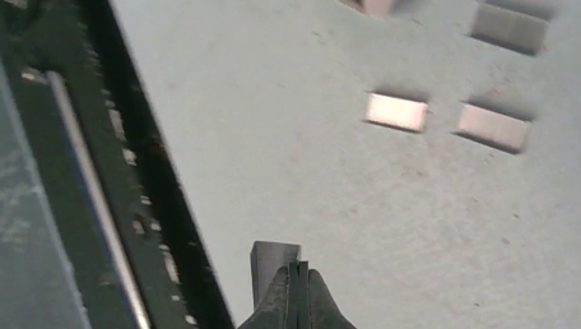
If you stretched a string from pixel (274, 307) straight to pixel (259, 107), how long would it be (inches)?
About 7.2 in

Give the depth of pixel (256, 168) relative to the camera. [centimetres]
About 28.8 cm

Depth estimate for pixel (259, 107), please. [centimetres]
About 28.2 cm

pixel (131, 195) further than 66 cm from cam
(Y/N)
N

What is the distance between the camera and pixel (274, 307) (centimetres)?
About 10.8 cm

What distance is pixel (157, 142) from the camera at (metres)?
About 0.364 m

